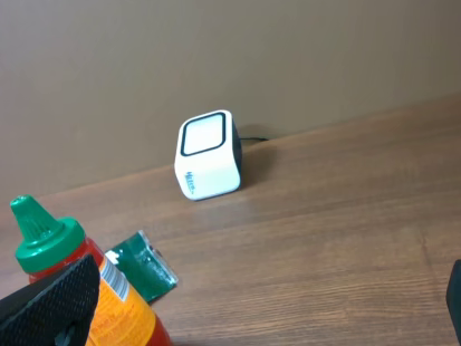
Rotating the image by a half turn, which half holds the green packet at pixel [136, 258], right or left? right
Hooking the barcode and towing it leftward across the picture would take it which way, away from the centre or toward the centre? away from the centre
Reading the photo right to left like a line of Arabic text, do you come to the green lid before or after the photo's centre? after
